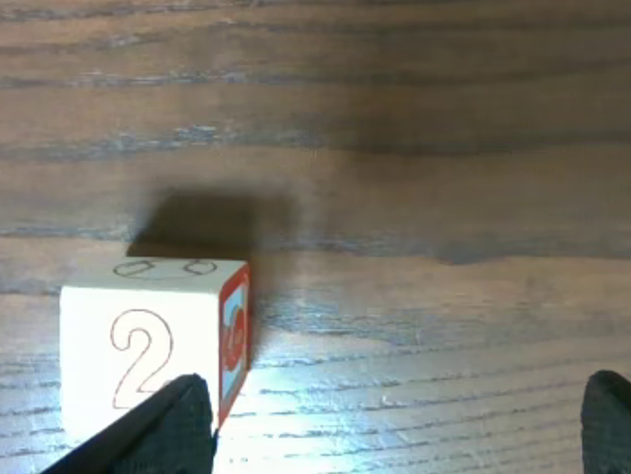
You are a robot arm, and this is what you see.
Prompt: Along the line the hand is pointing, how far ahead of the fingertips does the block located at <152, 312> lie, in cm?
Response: 2.1 centimetres.

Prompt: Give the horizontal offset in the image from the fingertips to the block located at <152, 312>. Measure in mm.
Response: Left: 45 millimetres.

